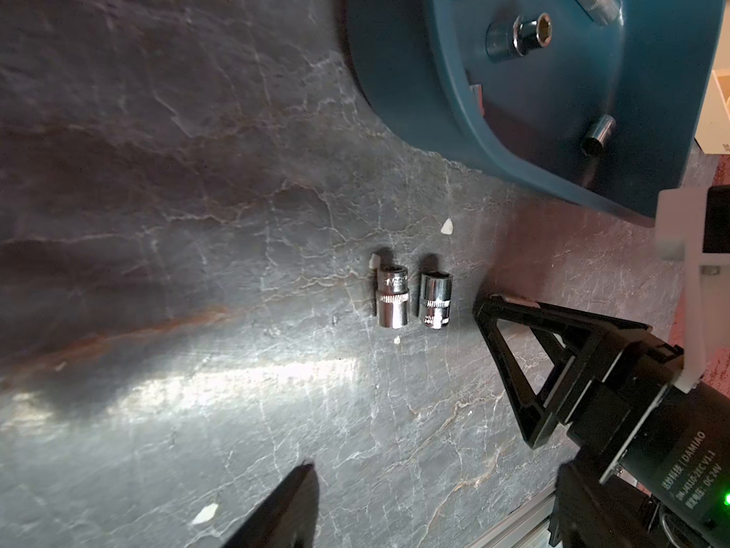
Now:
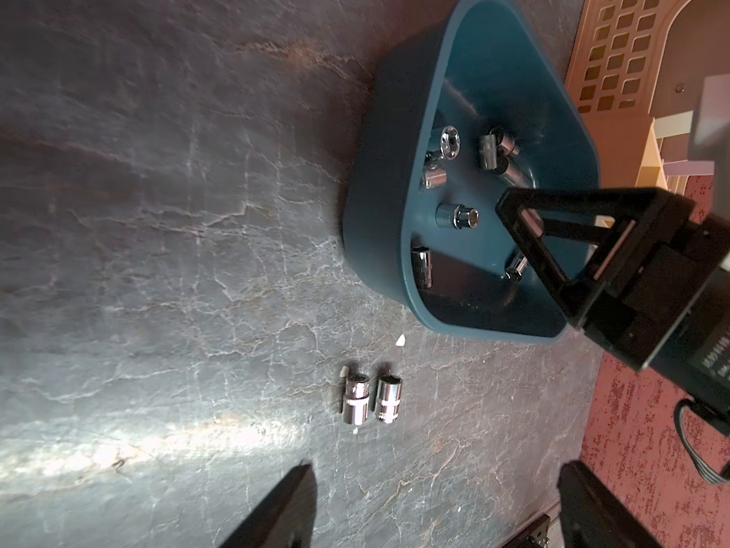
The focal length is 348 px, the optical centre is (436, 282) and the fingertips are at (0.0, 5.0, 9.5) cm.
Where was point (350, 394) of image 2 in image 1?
[385, 288]
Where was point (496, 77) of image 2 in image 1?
out of view
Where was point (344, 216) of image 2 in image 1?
[347, 20]
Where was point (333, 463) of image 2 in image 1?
[372, 378]
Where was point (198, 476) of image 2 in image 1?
[190, 384]
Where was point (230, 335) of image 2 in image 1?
[198, 191]
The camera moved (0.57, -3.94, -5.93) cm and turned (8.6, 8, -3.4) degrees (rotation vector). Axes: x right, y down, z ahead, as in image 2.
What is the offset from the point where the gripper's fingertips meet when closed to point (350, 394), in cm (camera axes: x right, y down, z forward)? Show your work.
Same point in image 1: (385, 288)
Lens distortion: small, but non-square pixels can throw off triangulation
Depth by eye ≈ 21.1 cm
Right of the camera ≈ -5.2 cm
Down from the camera ≈ 6.3 cm
Offset = (right, down, depth) − fingertips = (-5.2, 6.3, 21.1) − (0.0, 5.0, 9.5) = (-5.2, 1.3, 11.6) cm
Between the fingers? no
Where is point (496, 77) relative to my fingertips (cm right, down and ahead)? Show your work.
Same point in image 1: out of view, so can't triangulate
Depth by eye ≈ 23.1 cm
Right of the camera ≈ 4.0 cm
Down from the camera ≈ -12.7 cm
Offset = (right, down, depth) − fingertips = (4.0, -12.7, 23.1) − (0.0, 5.0, 9.5) = (4.0, -17.7, 13.6) cm
Between the fingers? no
